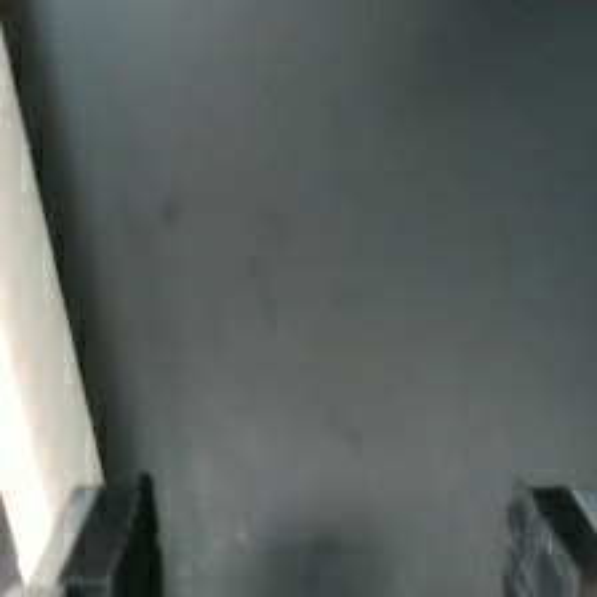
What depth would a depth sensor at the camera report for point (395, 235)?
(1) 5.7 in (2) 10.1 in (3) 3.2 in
1
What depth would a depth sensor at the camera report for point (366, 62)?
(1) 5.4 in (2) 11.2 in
1
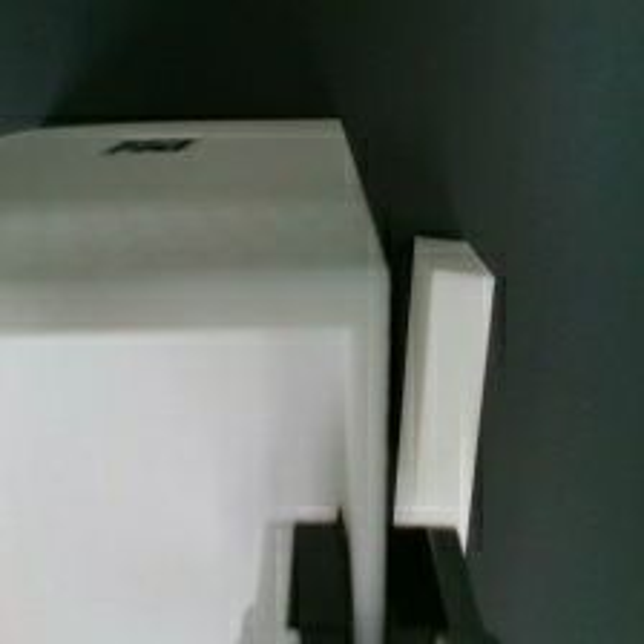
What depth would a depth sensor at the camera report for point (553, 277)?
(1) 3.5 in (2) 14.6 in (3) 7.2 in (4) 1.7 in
3
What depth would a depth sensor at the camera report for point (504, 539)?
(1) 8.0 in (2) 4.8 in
1
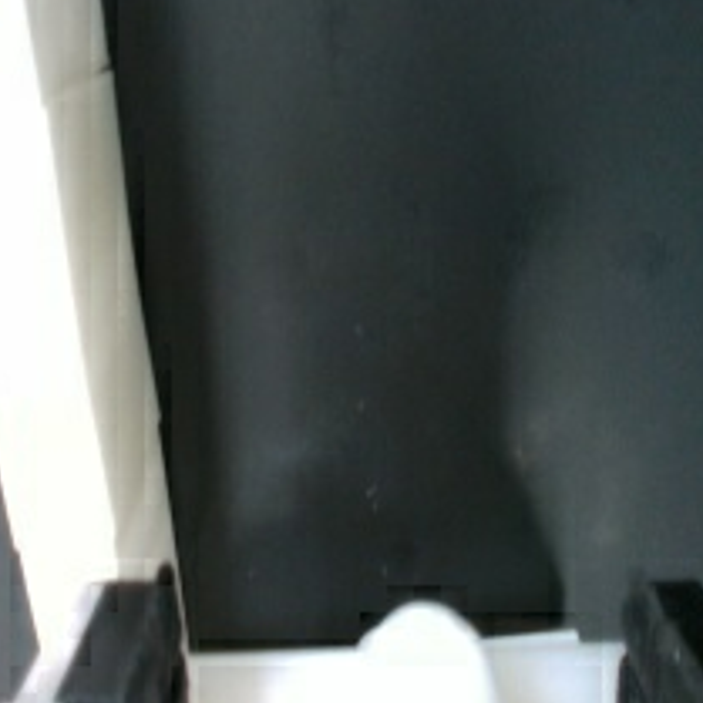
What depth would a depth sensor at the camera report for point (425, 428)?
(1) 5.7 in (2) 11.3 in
1
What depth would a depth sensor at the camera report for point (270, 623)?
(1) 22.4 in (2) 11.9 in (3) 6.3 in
3
